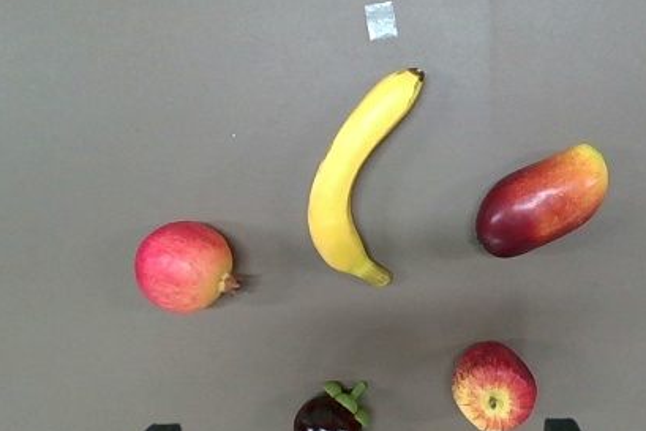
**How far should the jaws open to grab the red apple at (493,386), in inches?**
2.9 in

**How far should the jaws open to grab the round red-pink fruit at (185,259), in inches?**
3.0 in

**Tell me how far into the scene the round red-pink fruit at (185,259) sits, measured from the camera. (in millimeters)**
499 mm

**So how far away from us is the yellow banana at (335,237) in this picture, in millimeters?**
523 mm

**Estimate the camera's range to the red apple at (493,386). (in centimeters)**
50.4 cm

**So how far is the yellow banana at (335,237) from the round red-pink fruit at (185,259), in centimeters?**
12.4 cm

